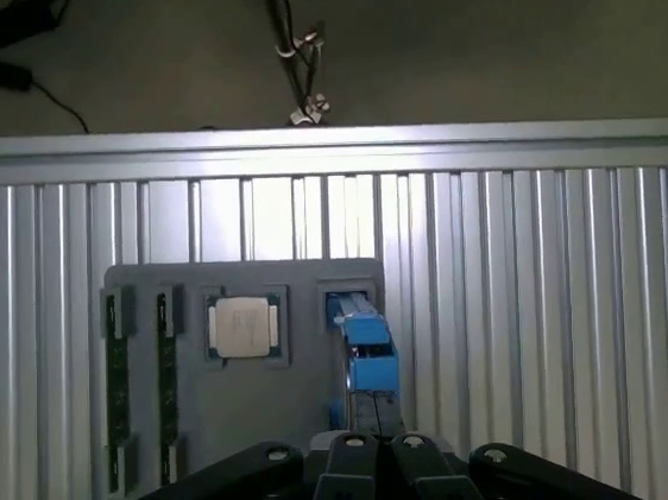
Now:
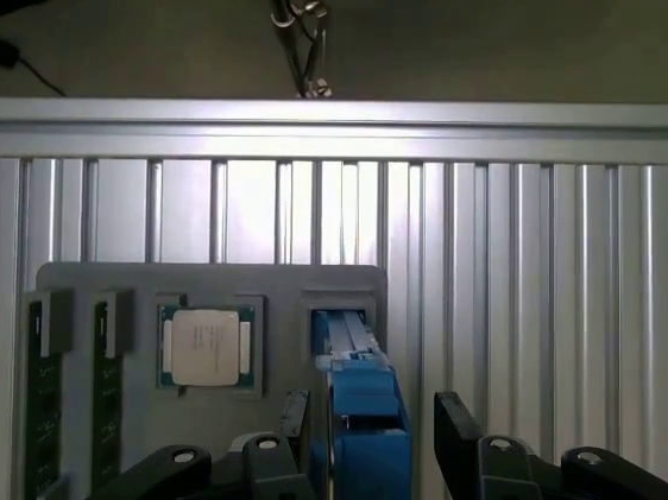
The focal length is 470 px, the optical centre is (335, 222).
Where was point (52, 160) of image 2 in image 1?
[112, 184]
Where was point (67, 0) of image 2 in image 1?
[76, 25]
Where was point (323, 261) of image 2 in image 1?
[332, 256]
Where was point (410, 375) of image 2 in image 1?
[405, 344]
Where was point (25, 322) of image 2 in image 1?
[103, 312]
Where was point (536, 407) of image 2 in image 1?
[507, 365]
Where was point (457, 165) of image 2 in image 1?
[435, 175]
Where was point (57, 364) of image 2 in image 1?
[125, 345]
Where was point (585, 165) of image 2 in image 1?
[539, 170]
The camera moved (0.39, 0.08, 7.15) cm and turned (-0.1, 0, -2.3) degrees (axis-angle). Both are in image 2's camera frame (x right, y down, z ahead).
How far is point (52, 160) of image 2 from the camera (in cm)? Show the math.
Same point in image 1: (112, 184)
Lens distortion: small
With the camera's turn undone = (112, 184) rotated by (0.1, 0, 2.3) degrees = (114, 174)
Shift in x = 114 − 52 = 62 px
Pixels from centre = 114 − 335 = -221 px
Depth = (focal length × move right − pixels from centre × move ahead) / shift = (470 × 0.39 − (-221) × 7.15) / 62 = (183.3 − (-1580.15)) / 62 = 1763.45 / 62 = 28.4 cm
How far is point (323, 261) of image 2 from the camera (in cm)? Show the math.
Same point in image 1: (332, 256)
Lens distortion: small
With the camera's turn undone = (332, 256) rotated by (0.1, 0, 2.3) degrees = (331, 255)
Shift in x = 331 − 323 = 8 px, too small to triangulate
Depth ≈ 28.1 cm
